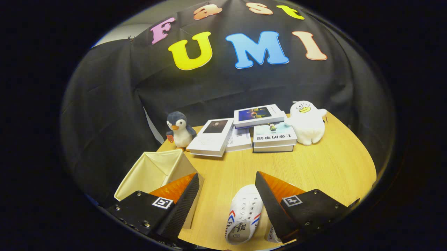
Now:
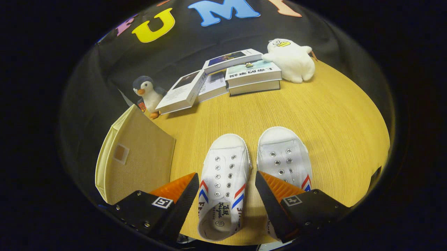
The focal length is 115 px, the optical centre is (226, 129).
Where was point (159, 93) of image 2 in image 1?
[190, 133]
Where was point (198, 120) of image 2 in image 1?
[225, 168]
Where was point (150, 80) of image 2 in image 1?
[185, 118]
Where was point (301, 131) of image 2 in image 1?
[300, 185]
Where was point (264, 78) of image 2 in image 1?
[283, 143]
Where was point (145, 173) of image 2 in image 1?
hidden
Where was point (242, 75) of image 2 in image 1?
[267, 139]
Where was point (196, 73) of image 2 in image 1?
[225, 121]
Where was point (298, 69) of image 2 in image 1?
[310, 135]
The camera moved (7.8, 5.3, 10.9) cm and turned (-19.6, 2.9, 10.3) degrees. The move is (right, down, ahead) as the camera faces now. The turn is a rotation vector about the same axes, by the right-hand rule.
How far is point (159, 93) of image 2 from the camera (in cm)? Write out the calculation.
Same point in image 1: (190, 133)
Lens distortion: too large to triangulate
Estimated depth ≈ 42.7 cm
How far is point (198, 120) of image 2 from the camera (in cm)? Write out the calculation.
Same point in image 1: (225, 168)
Lens distortion: too large to triangulate
Estimated depth ≈ 34.8 cm
